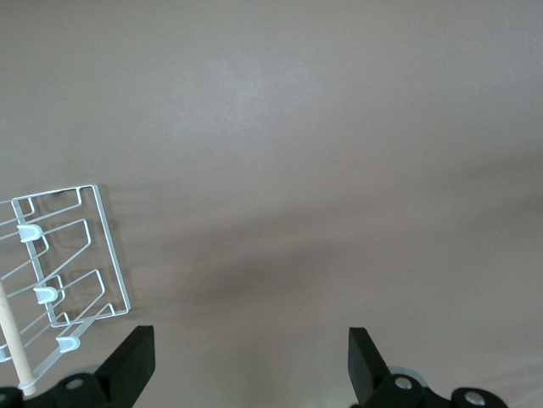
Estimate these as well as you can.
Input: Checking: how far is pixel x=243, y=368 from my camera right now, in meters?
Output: Maybe 0.601 meters.
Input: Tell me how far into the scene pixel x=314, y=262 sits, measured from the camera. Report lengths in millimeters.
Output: It's roughly 572 millimeters from the lens.
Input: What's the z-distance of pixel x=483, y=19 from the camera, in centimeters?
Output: 51.8 centimeters, roughly.
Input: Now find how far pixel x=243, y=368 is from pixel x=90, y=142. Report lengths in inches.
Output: Straight line: 18.5 inches.
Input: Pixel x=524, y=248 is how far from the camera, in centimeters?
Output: The camera is 59.5 centimeters from pixel x=524, y=248.
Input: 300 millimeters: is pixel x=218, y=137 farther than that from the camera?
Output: Yes
